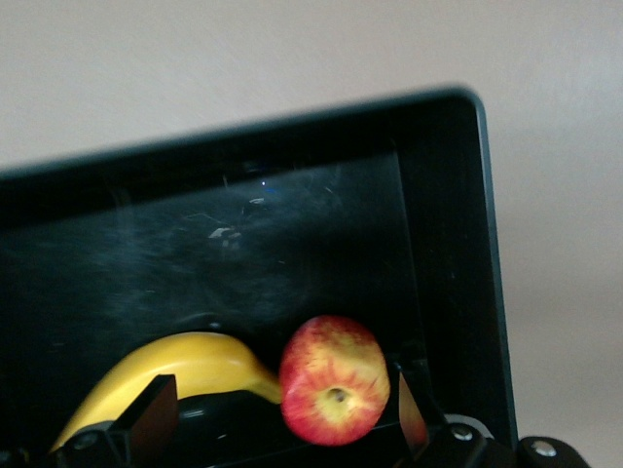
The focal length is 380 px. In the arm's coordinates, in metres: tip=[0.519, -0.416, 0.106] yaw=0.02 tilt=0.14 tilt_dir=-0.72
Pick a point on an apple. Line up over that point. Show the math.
Apple: pixel (334, 380)
Spot straight below the gripper: (284, 296)
Error right in the image ≈ 0.026 m
Error up in the image ≈ -0.032 m
Image right, in the arm's axes = (cos(yaw), sin(yaw)) = (cos(0.02), sin(0.02)) = (1.000, 0.020)
Image up, in the arm's axes = (-sin(yaw), cos(yaw)) = (-0.020, 1.000)
Move = error right * image right + error up * image up = 0.026 * (1.000, 0.020) + (-0.032) * (-0.020, 1.000) = (0.027, -0.031) m
New position = tip + move = (0.519, -0.416) + (0.027, -0.031) = (0.546, -0.447) m
Length of the move = sqrt(0.027^2 + (-0.031)^2) = 0.041 m
Already lined up (within 0.02 m)? 0.041 >= 0.02, so no
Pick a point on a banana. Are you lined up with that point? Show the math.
Banana: pixel (208, 363)
Spot straight below the gripper: (284, 296)
Error right in the image ≈ -0.051 m
Error up in the image ≈ -0.030 m
Image right, in the arm's axes = (cos(yaw), sin(yaw)) = (cos(0.02), sin(0.02)) = (1.000, 0.020)
Image up, in the arm's axes = (-sin(yaw), cos(yaw)) = (-0.020, 1.000)
Move = error right * image right + error up * image up = -0.051 * (1.000, 0.020) + (-0.030) * (-0.020, 1.000) = (-0.050, -0.031) m
New position = tip + move = (0.519, -0.416) + (-0.050, -0.031) = (0.469, -0.447) m
Length of the move = sqrt((-0.050)^2 + (-0.031)^2) = 0.059 m
Lined up (within 0.02 m)? 0.059 >= 0.02, so no
